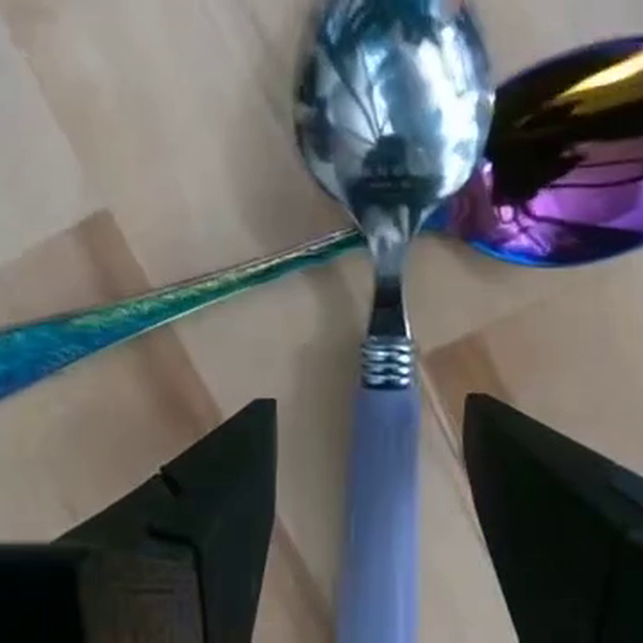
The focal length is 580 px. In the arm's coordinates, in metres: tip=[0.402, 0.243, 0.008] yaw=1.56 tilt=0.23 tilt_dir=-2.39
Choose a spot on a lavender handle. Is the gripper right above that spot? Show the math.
Lavender handle: pixel (381, 556)
Going straight down, the gripper lands at: (374, 420)
Gap right in the image ≈ 0.001 m
Gap up in the image ≈ -0.028 m
Image right, in the arm's axes = (cos(yaw), sin(yaw)) = (cos(1.56), sin(1.56)) = (0.011, 1.000)
Image up, in the arm's axes = (-sin(yaw), cos(yaw)) = (-1.000, 0.011)
Move = gap right × image right + gap up × image up = 0.001 × (0.011, 1.000) + (-0.028) × (-1.000, 0.011) = (0.028, 0.001) m
Goal = tip + move = (0.402, 0.243) + (0.028, 0.001) = (0.430, 0.244) m
Distance to move = √(0.028² + 0.001²) = 0.028 m
Lined up (within 0.02 m)? 0.028 ≥ 0.02, so no
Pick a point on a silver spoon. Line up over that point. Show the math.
Silver spoon: pixel (392, 109)
Going straight down, the gripper lands at: (374, 420)
Gap right in the image ≈ 0.002 m
Gap up in the image ≈ 0.055 m
Image right, in the arm's axes = (cos(yaw), sin(yaw)) = (cos(1.56), sin(1.56)) = (0.011, 1.000)
Image up, in the arm's axes = (-sin(yaw), cos(yaw)) = (-1.000, 0.011)
Move = gap right × image right + gap up × image up = 0.002 × (0.011, 1.000) + 0.055 × (-1.000, 0.011) = (-0.055, 0.003) m
Goal = tip + move = (0.402, 0.243) + (-0.055, 0.003) = (0.347, 0.246) m
Distance to move = √((-0.055)² + 0.003²) = 0.055 m
Lined up already (within 0.02 m)? 0.055 ≥ 0.02, so no
